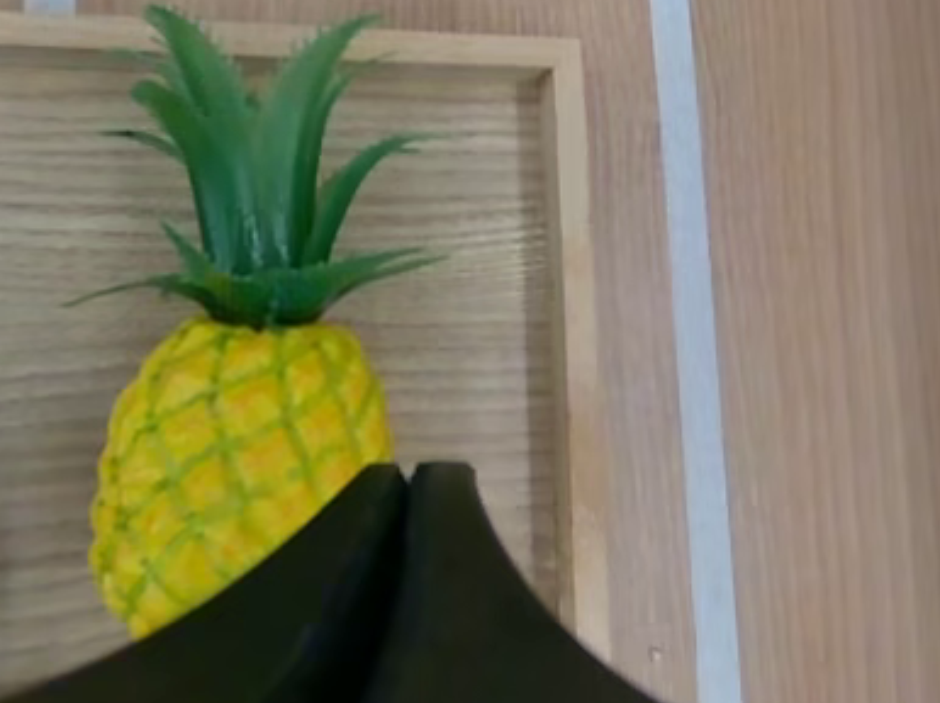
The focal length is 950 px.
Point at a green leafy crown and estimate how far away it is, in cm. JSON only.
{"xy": [249, 149], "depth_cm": 18.2}
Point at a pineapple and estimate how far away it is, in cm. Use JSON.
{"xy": [249, 417], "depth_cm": 17.0}
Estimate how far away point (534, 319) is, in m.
0.241
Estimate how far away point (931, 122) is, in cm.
28.6
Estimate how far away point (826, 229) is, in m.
0.273
